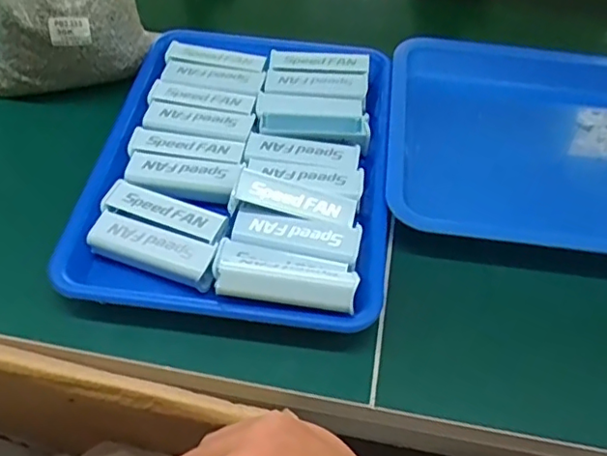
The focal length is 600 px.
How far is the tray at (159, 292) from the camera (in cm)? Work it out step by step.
Edges: (48, 262), (385, 262)
Actual size ≈ 29.9 cm
Size in pixels = 385 - 48 = 337 px
Distance from the camera = focal length · actual size / size in pixels = 600 · 29.9 / 337 = 53.2 cm
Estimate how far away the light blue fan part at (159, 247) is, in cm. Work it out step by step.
Edges: (87, 233), (212, 276)
Actual size ≈ 10.3 cm
Size in pixels = √((212 - 87)² + (276 - 233)²) = 132 px
Distance from the camera = focal length · actual size / size in pixels = 600 · 10.3 / 132 = 46.8 cm
